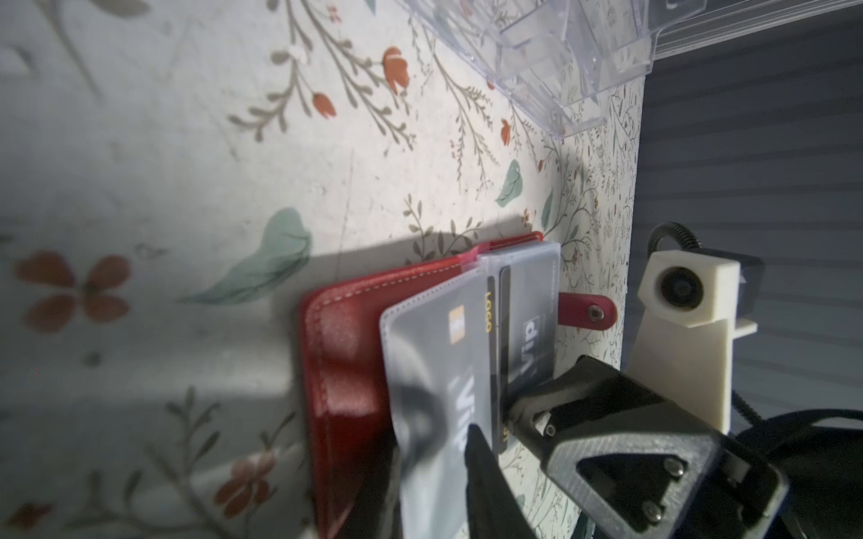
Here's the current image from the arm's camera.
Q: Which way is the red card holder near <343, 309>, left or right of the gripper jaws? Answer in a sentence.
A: Aligning the TCP with the red card holder near <343, 309> requires a shift to the left.
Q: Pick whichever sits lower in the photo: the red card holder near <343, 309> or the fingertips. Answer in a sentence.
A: In the photo, the fingertips appear lower than the red card holder near <343, 309>.
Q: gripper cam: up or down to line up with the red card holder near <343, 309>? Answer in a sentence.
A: In my own camera frame, to point at the red card holder near <343, 309> I have to go up.
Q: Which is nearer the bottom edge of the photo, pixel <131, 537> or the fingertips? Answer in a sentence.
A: Pixel <131, 537> is closer to the bottom edge than the fingertips.
